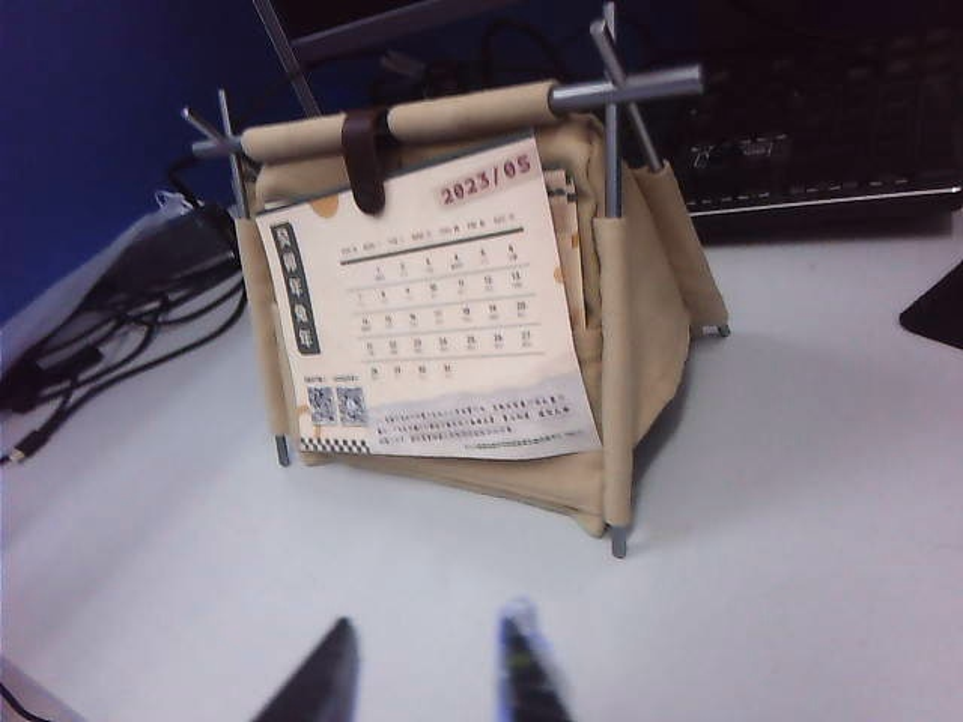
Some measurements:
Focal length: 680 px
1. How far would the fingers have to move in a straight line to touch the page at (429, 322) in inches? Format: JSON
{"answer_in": 7.0}
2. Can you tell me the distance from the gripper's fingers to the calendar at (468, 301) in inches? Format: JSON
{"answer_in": 6.6}
